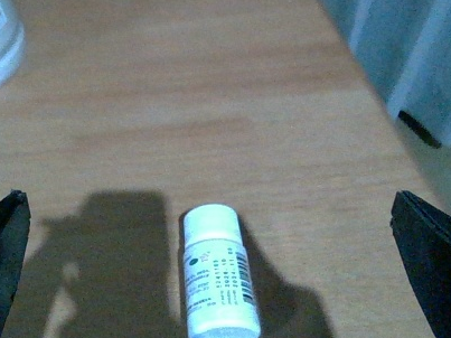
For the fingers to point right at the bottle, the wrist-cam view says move down.
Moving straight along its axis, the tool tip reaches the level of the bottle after 4.1 cm.
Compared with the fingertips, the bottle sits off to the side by 1.0 cm right.
